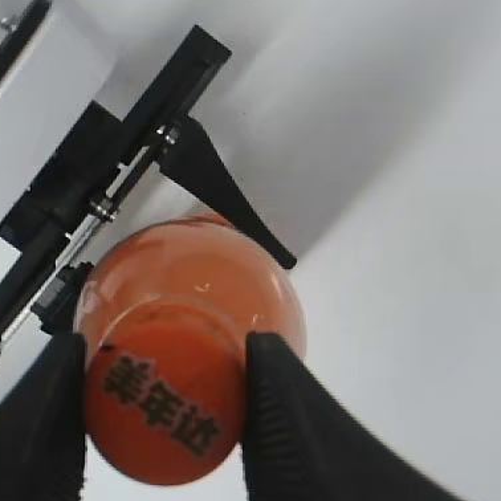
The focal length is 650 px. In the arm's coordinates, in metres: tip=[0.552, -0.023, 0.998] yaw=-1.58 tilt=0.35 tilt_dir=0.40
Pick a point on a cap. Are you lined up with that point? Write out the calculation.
Cap: pixel (163, 398)
Where the gripper would land: (167, 385)
Gap right in the picture ≈ 0.001 m
Gap up in the picture ≈ 0.003 m
Picture right, in the arm's axes = (cos(yaw), sin(yaw)) = (cos(-1.58), sin(-1.58)) = (-0.009, -1.000)
Picture up, in the arm's axes = (-sin(yaw), cos(yaw)) = (1.000, -0.009)
Move = gap right × picture right + gap up × picture up = 0.001 × (-0.009, -1.000) + 0.003 × (1.000, -0.009) = (0.003, -0.001) m
New position = tip + move = (0.552, -0.023) + (0.003, -0.001) = (0.555, -0.024) m
Length of the move = √(0.003² + (-0.001)²) = 0.003 m
Lined up (within 0.02 m)? 0.003 < 0.02, so yes
